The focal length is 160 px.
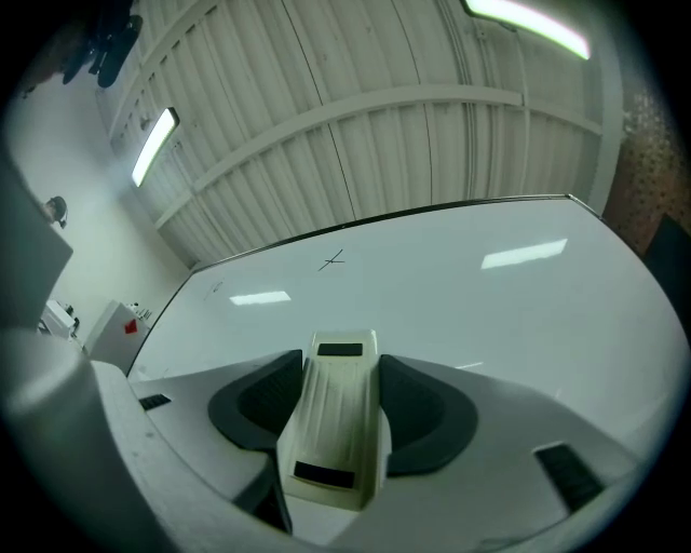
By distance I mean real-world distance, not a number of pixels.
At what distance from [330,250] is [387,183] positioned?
1244 mm

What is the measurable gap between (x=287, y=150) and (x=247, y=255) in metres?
1.23

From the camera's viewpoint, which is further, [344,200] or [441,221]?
[344,200]

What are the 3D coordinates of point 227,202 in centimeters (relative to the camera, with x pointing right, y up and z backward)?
(-127.4, 78.8, -145.3)

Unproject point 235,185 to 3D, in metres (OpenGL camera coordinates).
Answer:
(-1.087, 0.897, -1.324)

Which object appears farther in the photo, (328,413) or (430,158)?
(430,158)

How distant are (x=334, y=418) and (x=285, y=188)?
162.6 cm

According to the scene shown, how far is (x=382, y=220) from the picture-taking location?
28.4 cm

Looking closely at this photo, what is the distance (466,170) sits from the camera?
1.01m

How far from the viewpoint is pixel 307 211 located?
57.48 inches

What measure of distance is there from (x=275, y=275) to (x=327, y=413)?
239 mm

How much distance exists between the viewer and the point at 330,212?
1.44 meters

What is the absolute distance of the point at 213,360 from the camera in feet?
0.58

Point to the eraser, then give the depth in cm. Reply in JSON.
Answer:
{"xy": [336, 421], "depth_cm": 7.1}

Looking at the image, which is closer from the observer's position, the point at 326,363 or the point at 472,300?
the point at 326,363

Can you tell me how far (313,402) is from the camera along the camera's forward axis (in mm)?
79

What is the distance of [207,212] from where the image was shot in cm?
151.6

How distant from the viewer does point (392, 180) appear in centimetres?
119.8
